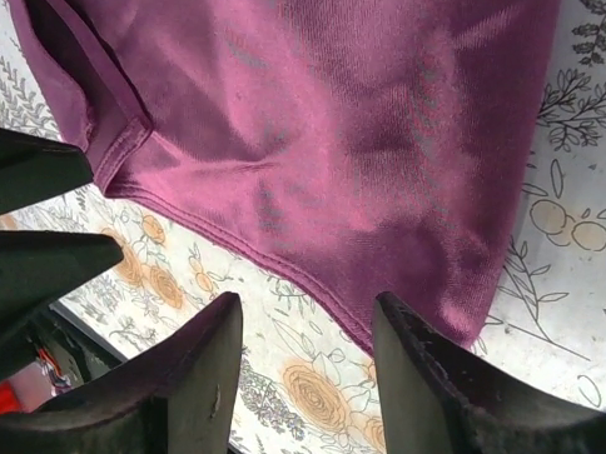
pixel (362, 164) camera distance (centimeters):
16.1
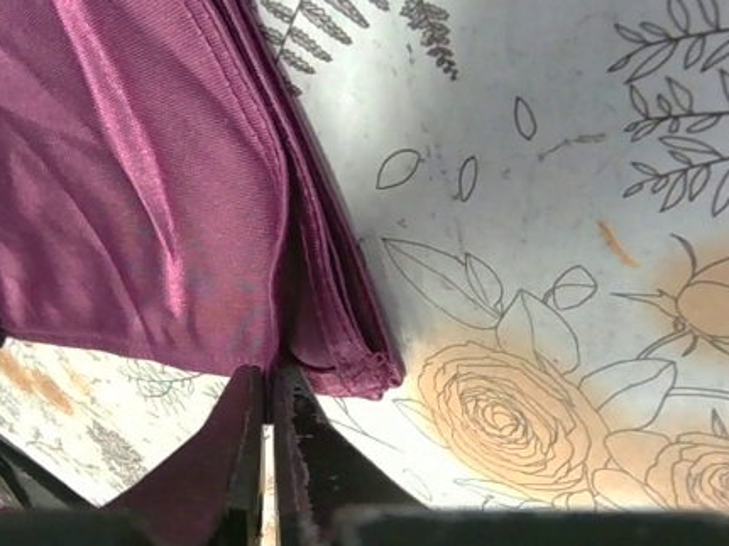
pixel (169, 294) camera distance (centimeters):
19.2
